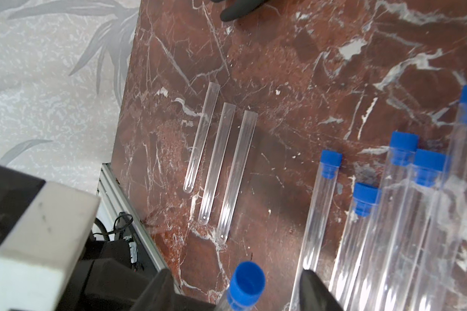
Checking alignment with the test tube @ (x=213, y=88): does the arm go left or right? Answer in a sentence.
With respect to the fingers, the test tube @ (x=213, y=88) is located on the left.
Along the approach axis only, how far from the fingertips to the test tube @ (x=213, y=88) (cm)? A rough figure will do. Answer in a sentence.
The fingertips would draw even with the test tube @ (x=213, y=88) after a forward move of 26 centimetres.
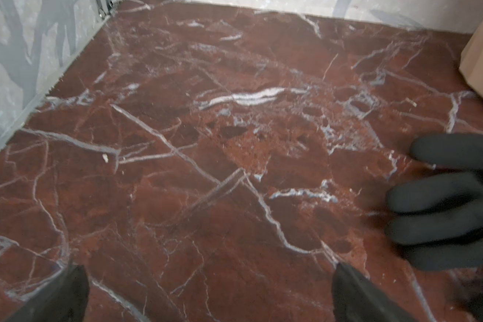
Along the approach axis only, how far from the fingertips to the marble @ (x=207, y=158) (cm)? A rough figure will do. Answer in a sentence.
The fingertips would draw even with the marble @ (x=207, y=158) after a forward move of 13 centimetres.
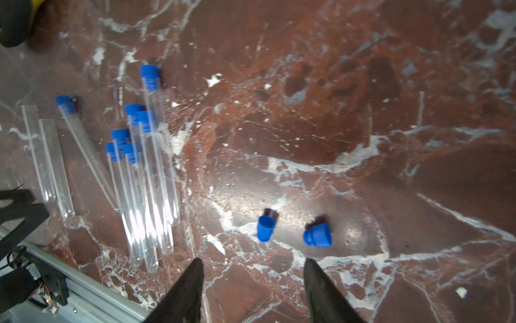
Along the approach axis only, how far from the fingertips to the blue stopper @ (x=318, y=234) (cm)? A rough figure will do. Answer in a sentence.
The fingertips would draw even with the blue stopper @ (x=318, y=234) after a forward move of 4 centimetres.
